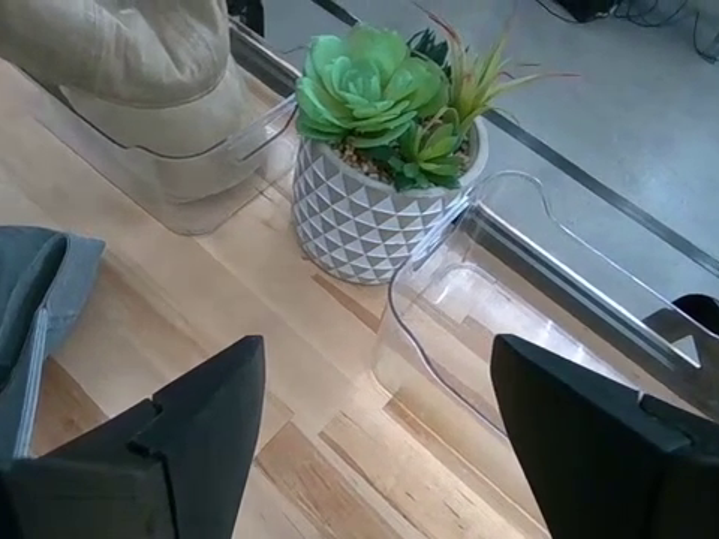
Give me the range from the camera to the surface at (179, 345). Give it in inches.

14.0in.

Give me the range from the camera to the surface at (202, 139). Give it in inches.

15.3in.

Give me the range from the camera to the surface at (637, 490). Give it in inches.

2.5in.

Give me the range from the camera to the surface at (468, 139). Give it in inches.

13.8in.

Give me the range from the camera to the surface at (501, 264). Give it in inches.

17.7in.

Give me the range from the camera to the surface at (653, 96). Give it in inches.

84.1in.

